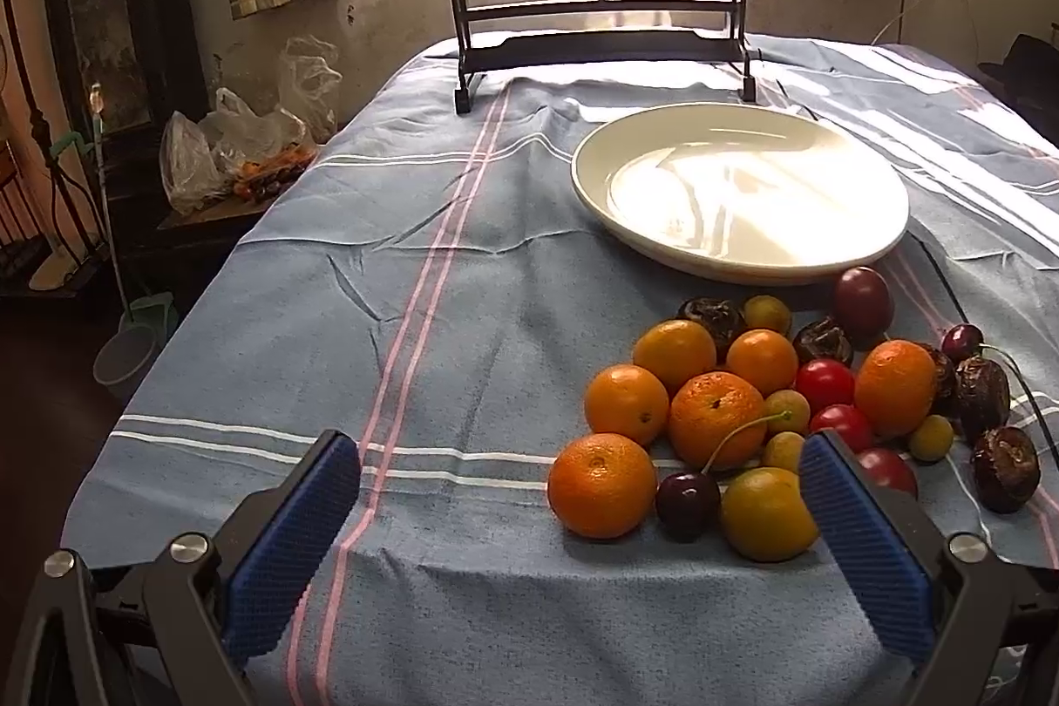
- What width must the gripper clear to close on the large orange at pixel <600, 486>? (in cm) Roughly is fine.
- 4 cm.
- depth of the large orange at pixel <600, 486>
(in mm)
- 192 mm.
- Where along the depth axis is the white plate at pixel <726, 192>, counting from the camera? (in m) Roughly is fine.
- 0.40 m.
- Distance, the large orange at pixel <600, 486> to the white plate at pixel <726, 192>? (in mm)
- 279 mm.
